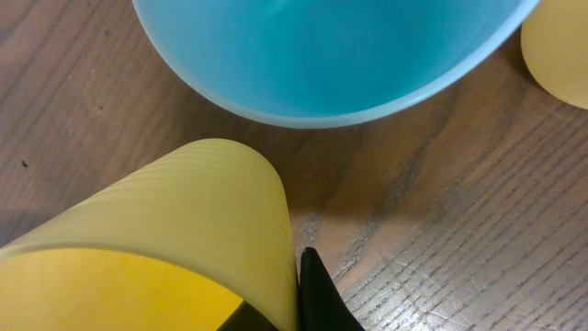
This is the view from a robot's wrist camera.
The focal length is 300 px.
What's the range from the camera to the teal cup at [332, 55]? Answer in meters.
0.13 meters

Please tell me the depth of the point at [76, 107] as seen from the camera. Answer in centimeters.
17 centimeters

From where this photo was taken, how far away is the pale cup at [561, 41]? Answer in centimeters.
10 centimeters

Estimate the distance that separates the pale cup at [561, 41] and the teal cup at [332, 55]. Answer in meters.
0.08 meters

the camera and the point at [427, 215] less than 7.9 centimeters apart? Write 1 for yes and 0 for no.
0

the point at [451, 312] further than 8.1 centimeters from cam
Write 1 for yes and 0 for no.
1

